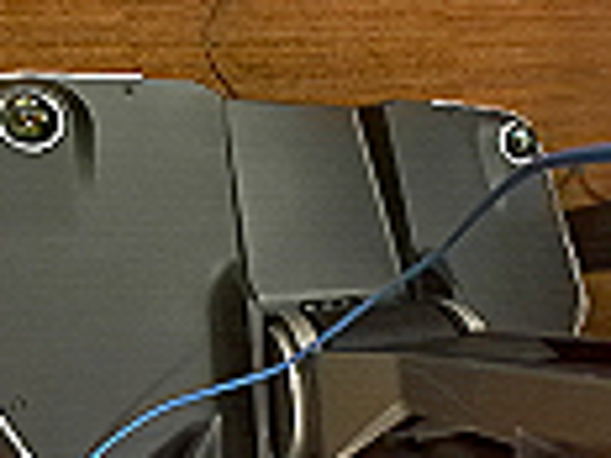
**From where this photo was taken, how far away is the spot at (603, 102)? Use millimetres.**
Its depth is about 978mm.

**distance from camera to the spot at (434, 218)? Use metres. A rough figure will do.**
Somewhere near 0.54m.

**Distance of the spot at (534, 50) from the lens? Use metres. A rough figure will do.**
I'd estimate 0.97m.

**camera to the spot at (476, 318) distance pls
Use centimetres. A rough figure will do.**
About 41cm from the camera.

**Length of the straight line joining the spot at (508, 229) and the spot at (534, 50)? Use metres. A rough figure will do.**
0.57m

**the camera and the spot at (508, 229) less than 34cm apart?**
no

